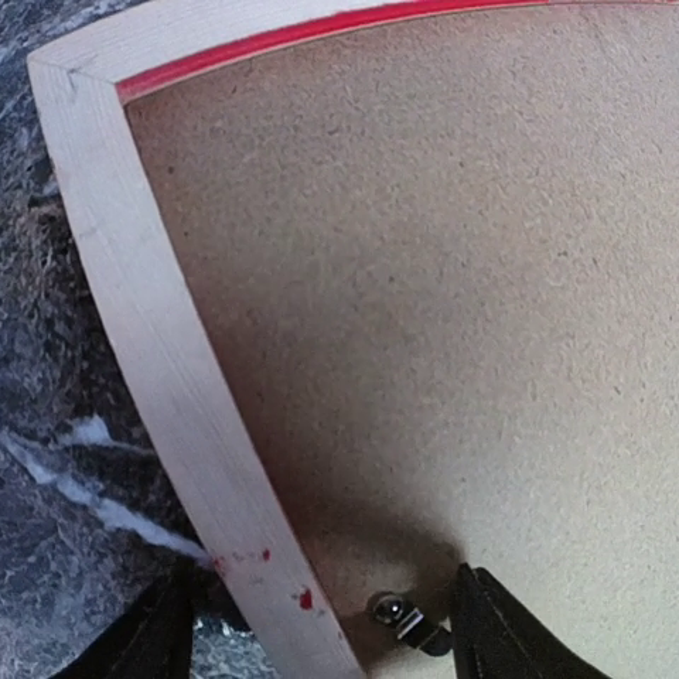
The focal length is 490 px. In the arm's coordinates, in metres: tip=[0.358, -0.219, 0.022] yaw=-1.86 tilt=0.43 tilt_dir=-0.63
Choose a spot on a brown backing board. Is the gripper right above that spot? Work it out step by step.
Brown backing board: pixel (474, 241)
Where the gripper would land: (321, 598)
Gap right in the image ≈ 0.032 m
Gap up in the image ≈ 0.073 m
Image right, in the arm's axes = (cos(yaw), sin(yaw)) = (cos(-1.86), sin(-1.86)) = (-0.285, -0.958)
Image up, in the arm's axes = (-sin(yaw), cos(yaw)) = (0.958, -0.285)
Move = gap right * image right + gap up * image up = 0.032 * (-0.285, -0.958) + 0.073 * (0.958, -0.285) = (0.061, -0.051) m
Goal = tip + move = (0.358, -0.219) + (0.061, -0.051) = (0.419, -0.270) m
Length of the move = sqrt(0.061^2 + (-0.051)^2) = 0.080 m
Lined up (within 0.02 m)? 0.080 >= 0.02, so no
